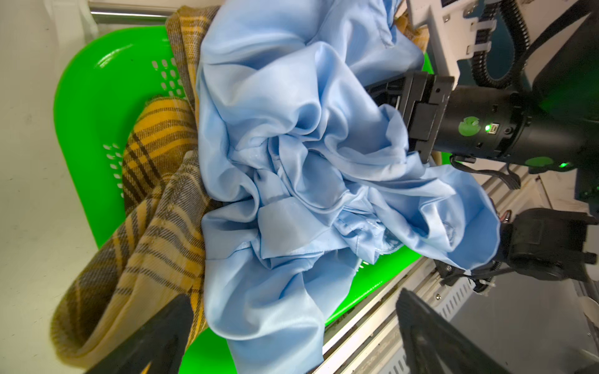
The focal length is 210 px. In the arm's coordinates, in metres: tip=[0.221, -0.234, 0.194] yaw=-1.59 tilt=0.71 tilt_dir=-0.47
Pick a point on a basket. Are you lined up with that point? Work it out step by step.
Basket: pixel (87, 130)
Where the gripper would land if lowered straight down: (244, 250)
Gap right in the picture ≈ -0.125 m
Gap up in the picture ≈ 0.094 m
Picture right, in the arm's axes = (cos(yaw), sin(yaw)) = (cos(-1.59), sin(-1.59)) = (-0.019, -1.000)
Picture up, in the arm's axes = (-sin(yaw), cos(yaw)) = (1.000, -0.019)
Move = gap right * picture right + gap up * picture up = -0.125 * (-0.019, -1.000) + 0.094 * (1.000, -0.019) = (0.096, 0.123) m
Goal = tip + move = (0.221, -0.234) + (0.096, 0.123) = (0.317, -0.111) m
Distance to move = sqrt(0.096^2 + 0.123^2) = 0.156 m
Lined up (within 0.02 m)? 0.156 >= 0.02, so no
